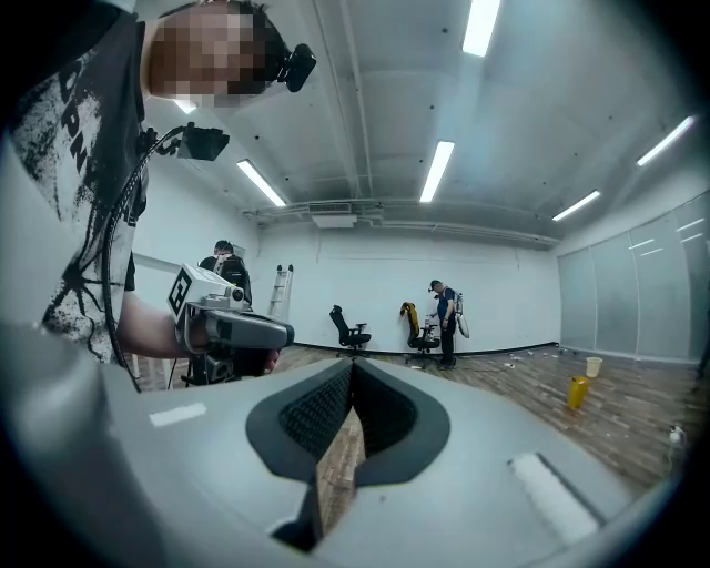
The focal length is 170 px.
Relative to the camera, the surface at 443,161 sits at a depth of 194 cm.
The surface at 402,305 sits 358 cm from the camera.
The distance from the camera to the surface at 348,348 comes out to 353 cm.
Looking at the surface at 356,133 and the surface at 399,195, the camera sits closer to the surface at 356,133.
